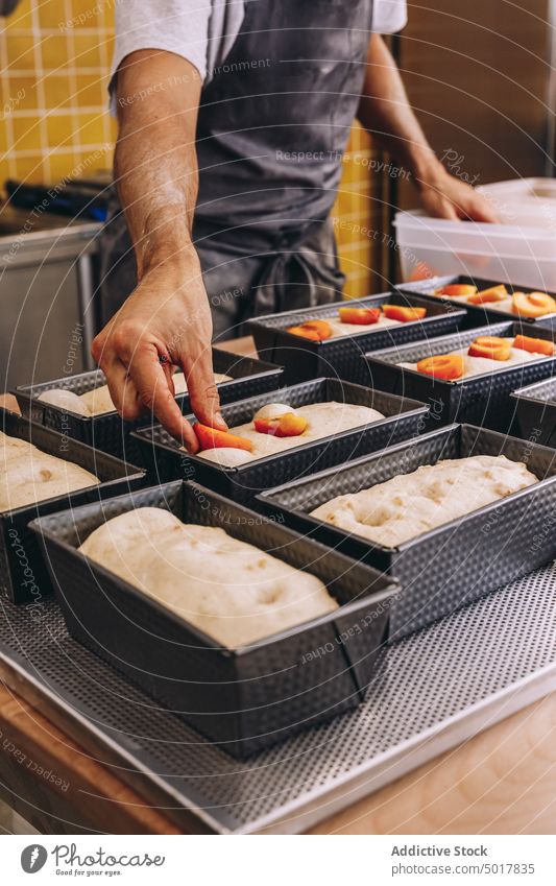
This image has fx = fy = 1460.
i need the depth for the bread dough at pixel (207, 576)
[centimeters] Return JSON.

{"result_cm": 112.3}

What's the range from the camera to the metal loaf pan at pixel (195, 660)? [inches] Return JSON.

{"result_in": 41.6}

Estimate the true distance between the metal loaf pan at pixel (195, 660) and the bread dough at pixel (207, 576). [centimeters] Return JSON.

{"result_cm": 8.5}

